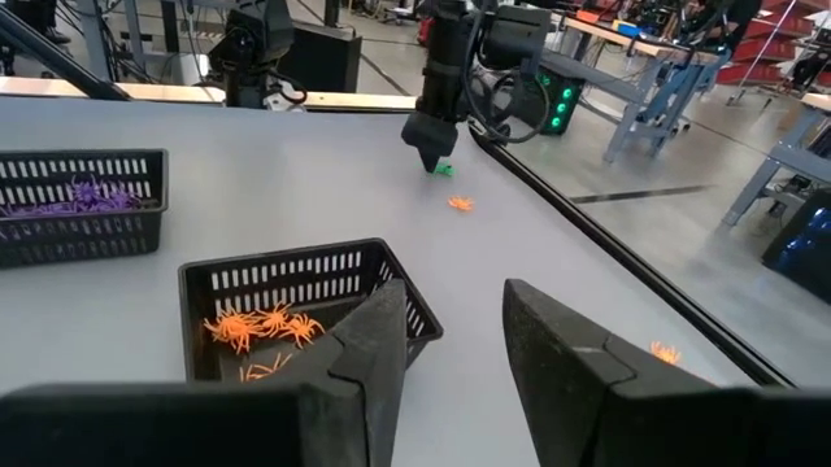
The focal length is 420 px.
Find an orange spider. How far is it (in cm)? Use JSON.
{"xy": [235, 326], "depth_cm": 30.1}
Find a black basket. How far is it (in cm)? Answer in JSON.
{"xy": [85, 235], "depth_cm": 32.6}
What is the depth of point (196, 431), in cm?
3.5
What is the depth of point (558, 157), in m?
3.035
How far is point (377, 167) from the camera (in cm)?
57.9
